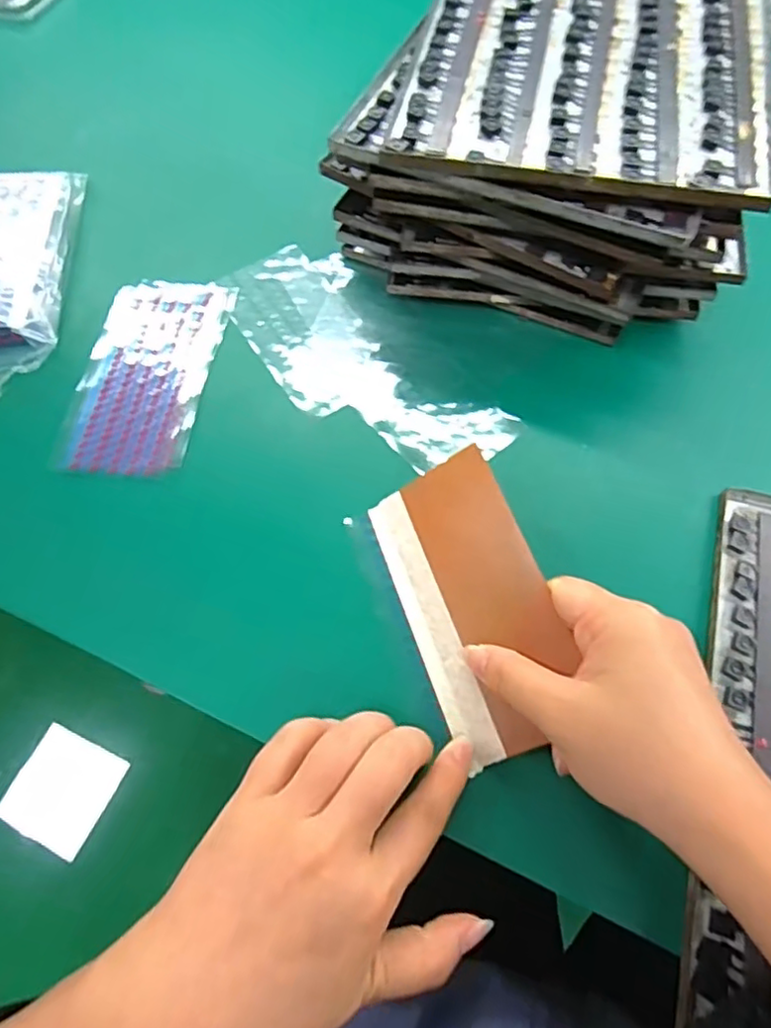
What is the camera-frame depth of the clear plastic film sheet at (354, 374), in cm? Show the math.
Opposite edges: (270, 256), (490, 460)
Real size parallel to the image plane ≈ 17.6 cm
Size in pixels = √((490 - 270)² + (460 - 256)²) = 300 px
Focal length ≈ 620 px
Depth = focal length · real size / size in pixels = 620 · 17.6 / 300 = 36.4 cm
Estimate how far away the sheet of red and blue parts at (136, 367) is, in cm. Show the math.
Opposite edges: (176, 283), (112, 475)
Real size parallel to the image plane ≈ 11.8 cm
Size in pixels = √((176 - 112)² + (475 - 283)²) = 202 px
Depth = focal length · real size / size in pixels = 620 · 11.8 / 202 = 36.2 cm
